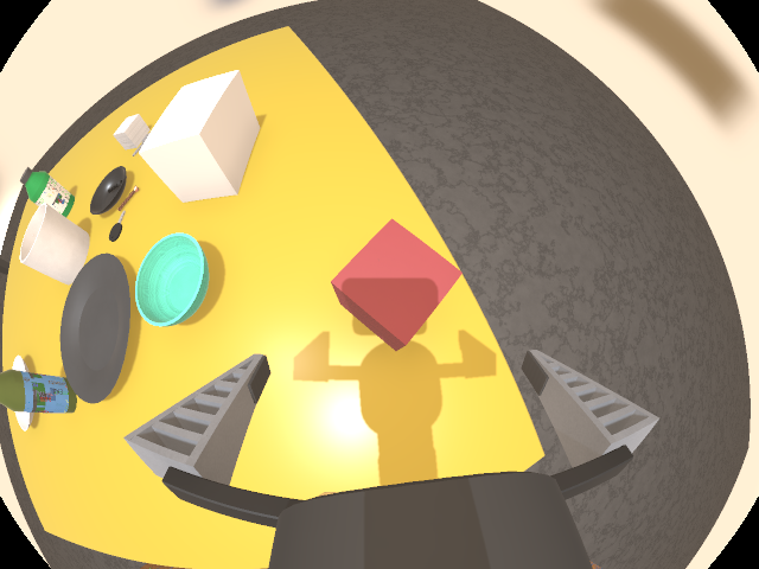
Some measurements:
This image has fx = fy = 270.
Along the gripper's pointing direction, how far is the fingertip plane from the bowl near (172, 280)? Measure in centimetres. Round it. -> 13 centimetres
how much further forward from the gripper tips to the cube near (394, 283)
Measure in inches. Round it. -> 3 inches
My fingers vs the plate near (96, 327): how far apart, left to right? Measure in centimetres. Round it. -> 35 centimetres left
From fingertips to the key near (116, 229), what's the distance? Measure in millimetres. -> 405 millimetres
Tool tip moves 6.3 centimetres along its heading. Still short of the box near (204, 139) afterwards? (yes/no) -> Yes
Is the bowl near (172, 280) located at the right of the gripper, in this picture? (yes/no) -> No
